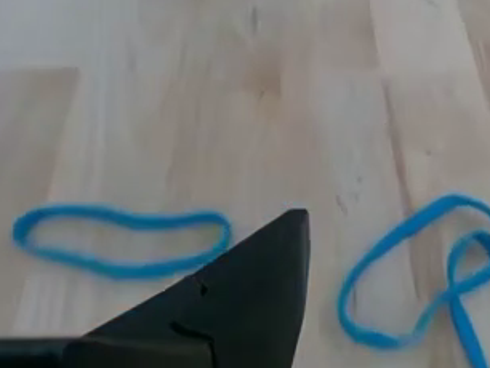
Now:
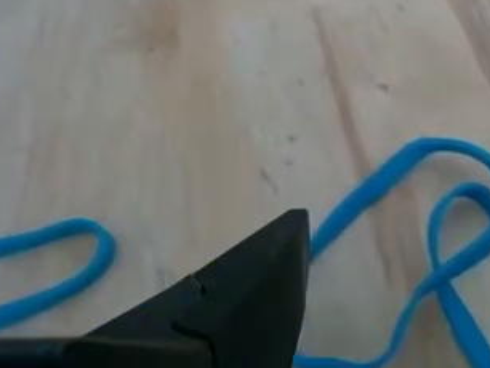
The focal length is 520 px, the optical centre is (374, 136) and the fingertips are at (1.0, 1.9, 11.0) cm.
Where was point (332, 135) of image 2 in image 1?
[388, 181]
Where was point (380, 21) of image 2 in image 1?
[431, 98]
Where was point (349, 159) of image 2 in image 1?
[400, 201]
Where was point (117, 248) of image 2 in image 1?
[232, 237]
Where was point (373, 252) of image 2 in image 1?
[408, 268]
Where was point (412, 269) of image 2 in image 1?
[434, 283]
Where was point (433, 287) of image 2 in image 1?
[446, 299]
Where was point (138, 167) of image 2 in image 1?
[250, 181]
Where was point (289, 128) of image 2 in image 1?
[358, 171]
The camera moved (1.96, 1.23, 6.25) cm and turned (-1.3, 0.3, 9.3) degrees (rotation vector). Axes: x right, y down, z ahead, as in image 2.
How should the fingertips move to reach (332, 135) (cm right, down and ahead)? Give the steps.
In image 1: (388, 181)
Lens distortion: small
With the camera's turn undone = (388, 181) rotated by (1.3, -0.3, -9.3) degrees = (391, 167)
Shift in x = 391 - 332 = 59 px
Pixels from centre = 391 - 374 = 17 px
Depth = (focal length · move right - pixels from centre · move ahead) / shift = (520 · 1.96 - 17 · 6.25) / 59 = (1019.2 - 106.25) / 59 = 912.95 / 59 = 15.5 cm
Right of the camera = (x - centre x) · depth / focal length = (332 - 374) · 15.5 / 520 = -1.3 cm
Down from the camera = (y - centre y) · depth / focal length = (135 - 136) · 15.5 / 520 = 0.0 cm
From the fingertips = (right, down, depth) - fingertips = (-1.3, 0.0, 15.5) - (1.0, 1.9, 11.0) = (-2.3, -1.9, 4.5) cm
Between the fingers? no
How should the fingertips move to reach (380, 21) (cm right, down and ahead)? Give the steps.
In image 1: (431, 98)
Lens distortion: small
With the camera's turn undone = (431, 98) rotated by (1.3, -0.3, -9.3) degrees = (421, 78)
Shift in y = 78 - 21 = 57 px
Pixels from centre = 78 - 136 = -58 px
Depth = (focal length · move down - pixels from centre · move ahead) / shift = (520 · 1.23 - (-58) · 6.25) / 57 = (639.6 - (-362.5)) / 57 = 1002.1 / 57 = 17.6 cm
Right of the camera = (x - centre x) · depth / focal length = (380 - 374) · 17.6 / 520 = 0.2 cm
Down from the camera = (y - centre y) · depth / focal length = (21 - 136) · 17.6 / 520 = -3.9 cm
From the fingertips = (right, down, depth) - fingertips = (0.2, -3.9, 17.6) - (1.0, 1.9, 11.0) = (-0.8, -5.8, 6.6) cm
Between the fingers? no
